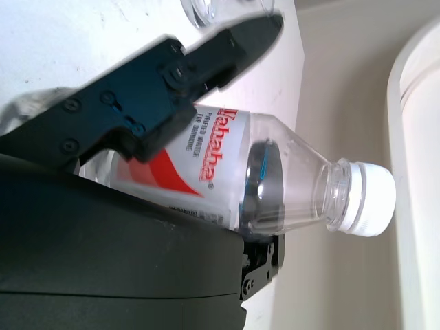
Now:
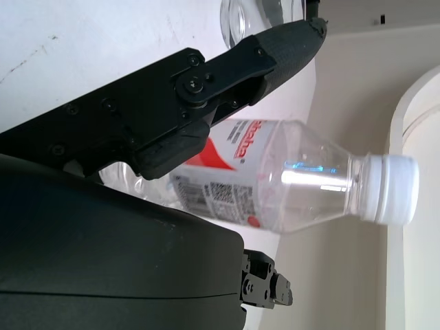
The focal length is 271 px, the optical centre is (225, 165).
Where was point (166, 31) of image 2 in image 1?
[111, 9]
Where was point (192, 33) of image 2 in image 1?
[145, 9]
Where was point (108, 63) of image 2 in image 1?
[38, 49]
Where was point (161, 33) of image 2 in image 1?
[104, 11]
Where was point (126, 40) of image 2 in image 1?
[58, 21]
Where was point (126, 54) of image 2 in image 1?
[60, 37]
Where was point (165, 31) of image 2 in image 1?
[109, 9]
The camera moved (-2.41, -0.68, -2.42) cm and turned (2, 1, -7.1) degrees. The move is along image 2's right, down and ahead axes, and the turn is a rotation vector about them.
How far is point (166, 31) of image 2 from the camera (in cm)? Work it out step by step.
Match in image 1: (111, 9)
Lens distortion: small
With the camera's turn undone = (111, 9) rotated by (-2, -1, 7.1) degrees = (127, 7)
Shift in x = 127 − 166 = -39 px
Pixels from centre = 127 − 225 = -98 px
Depth = (focal length × move right − pixels from centre × move ahead) ÷ shift = (271 × (-2.41) − (-98) × (-2.42)) ÷ (-39) = (-653.11 − 237.16) ÷ (-39) = -890.27 ÷ (-39) = 22.8 cm
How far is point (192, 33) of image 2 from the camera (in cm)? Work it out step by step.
Match in image 1: (145, 9)
Lens distortion: small
With the camera's turn undone = (145, 9) rotated by (-2, -1, 7.1) degrees = (161, 12)
Shift in x = 161 − 192 = -31 px
Pixels from centre = 161 − 225 = -64 px
Depth = (focal length × move right − pixels from centre × move ahead) ÷ shift = (271 × (-2.41) − (-64) × (-2.42)) ÷ (-31) = (-653.11 − 154.88) ÷ (-31) = -807.99 ÷ (-31) = 26.1 cm
